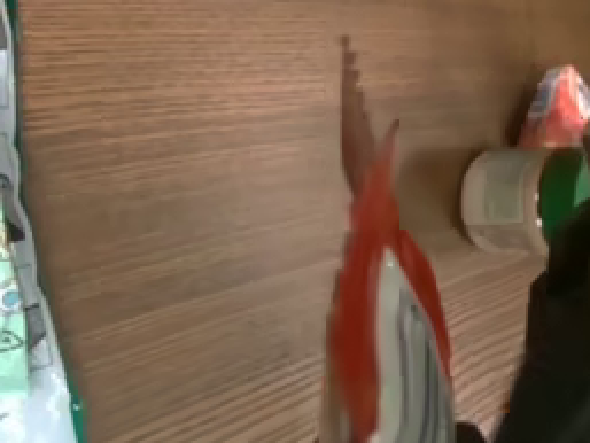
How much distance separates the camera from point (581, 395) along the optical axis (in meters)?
0.14

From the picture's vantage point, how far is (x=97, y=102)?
31.3 centimetres

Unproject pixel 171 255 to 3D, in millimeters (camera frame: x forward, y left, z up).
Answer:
(336, 53, -15)

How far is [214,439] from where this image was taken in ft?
1.16

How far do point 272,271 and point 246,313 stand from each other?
0.02m

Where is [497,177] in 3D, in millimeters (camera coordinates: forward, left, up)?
(448, -125, 27)

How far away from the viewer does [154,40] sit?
1.077ft

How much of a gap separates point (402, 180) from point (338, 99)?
0.07 m

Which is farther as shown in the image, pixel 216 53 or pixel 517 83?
pixel 517 83

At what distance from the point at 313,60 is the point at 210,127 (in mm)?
73

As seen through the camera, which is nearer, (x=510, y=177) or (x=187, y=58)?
(x=187, y=58)

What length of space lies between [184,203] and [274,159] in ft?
0.18

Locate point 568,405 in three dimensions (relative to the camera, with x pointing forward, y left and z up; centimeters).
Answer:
(14.0, -5.3, -3.6)

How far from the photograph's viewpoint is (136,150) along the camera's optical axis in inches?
12.77

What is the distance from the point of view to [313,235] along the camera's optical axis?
0.39 metres

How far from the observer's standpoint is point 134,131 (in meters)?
0.32

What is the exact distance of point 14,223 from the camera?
10.70 inches

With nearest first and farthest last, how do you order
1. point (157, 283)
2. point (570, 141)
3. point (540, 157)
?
point (157, 283), point (540, 157), point (570, 141)

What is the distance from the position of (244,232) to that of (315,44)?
0.10 m

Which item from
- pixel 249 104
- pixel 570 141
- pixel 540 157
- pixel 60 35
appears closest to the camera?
pixel 60 35

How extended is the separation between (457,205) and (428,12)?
12.0 centimetres

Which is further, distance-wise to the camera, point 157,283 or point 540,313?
point 157,283

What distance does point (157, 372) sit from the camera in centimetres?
33.4
